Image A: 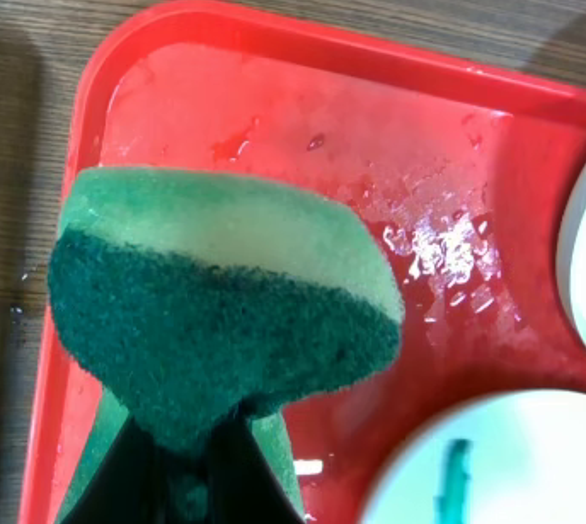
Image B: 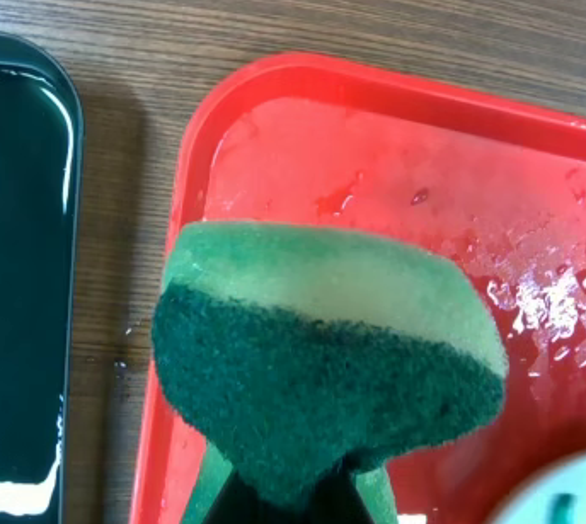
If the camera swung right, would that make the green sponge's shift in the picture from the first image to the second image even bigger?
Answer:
no
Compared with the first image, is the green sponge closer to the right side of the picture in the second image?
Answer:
yes
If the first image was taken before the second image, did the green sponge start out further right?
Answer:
no
